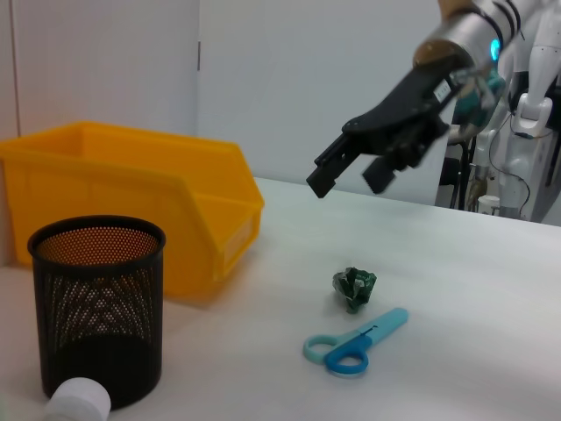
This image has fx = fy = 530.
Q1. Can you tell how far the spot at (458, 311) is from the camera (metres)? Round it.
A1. about 0.51 m

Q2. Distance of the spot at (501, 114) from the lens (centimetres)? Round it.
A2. about 204 cm

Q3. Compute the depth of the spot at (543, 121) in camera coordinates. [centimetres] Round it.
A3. about 171 cm

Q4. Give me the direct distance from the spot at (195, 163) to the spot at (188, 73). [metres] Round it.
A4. about 0.32 m

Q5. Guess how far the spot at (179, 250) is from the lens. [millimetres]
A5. about 458 mm

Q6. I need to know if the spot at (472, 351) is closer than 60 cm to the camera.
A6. yes

